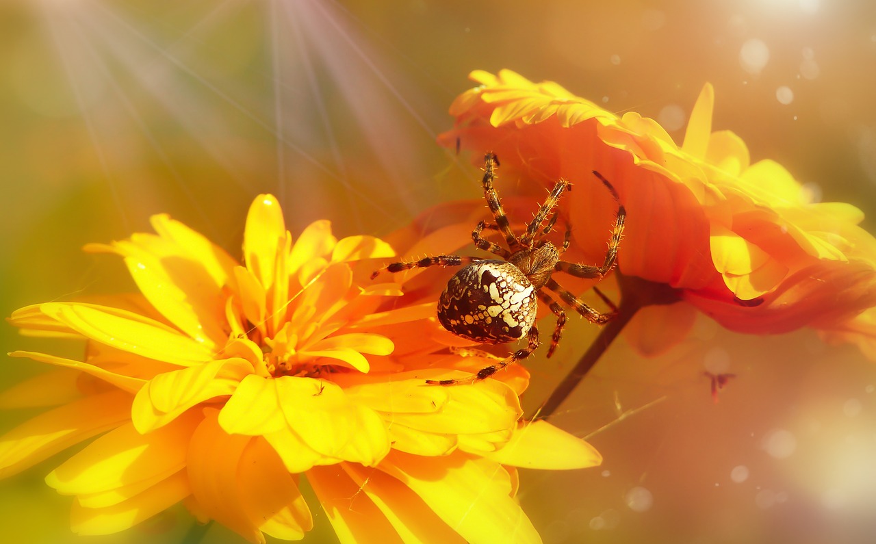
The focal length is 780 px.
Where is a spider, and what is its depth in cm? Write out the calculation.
Position in the image: (513, 278)
Endpoints: (426, 380), (616, 194)
Size in pixels = sqrt((616 - 426)**2 + (380 - 194)**2) = 266 px
True size ~ 2.7 cm
Distance = focal length * true size / size in pixels = 780 * 2.7 / 266 = 7.9 cm
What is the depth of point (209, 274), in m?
0.078
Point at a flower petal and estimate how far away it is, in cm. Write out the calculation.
Position in the image: (130, 332)
Endpoints: (42, 306), (210, 358)
Size in pixels = sqrt((210 - 42)**2 + (358 - 306)**2) = 176 px
True size ~ 1.6 cm
Distance = focal length * true size / size in pixels = 780 * 1.6 / 176 = 7.1 cm
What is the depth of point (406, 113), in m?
0.084
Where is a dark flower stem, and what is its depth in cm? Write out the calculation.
Position in the image: (610, 331)
Endpoints: (540, 417), (653, 282)
Size in pixels = sqrt((653 - 540)**2 + (417 - 282)**2) = 176 px
True size ~ 1.7 cm
Distance = focal length * true size / size in pixels = 780 * 1.7 / 176 = 7.5 cm
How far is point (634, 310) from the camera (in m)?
0.076
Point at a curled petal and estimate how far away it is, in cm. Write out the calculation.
Position in the image: (546, 449)
Endpoints: (488, 454), (601, 456)
Size in pixels = sqrt((601 - 488)**2 + (456 - 454)**2) = 113 px
True size ~ 1.0 cm
Distance = focal length * true size / size in pixels = 780 * 1.0 / 113 = 6.9 cm
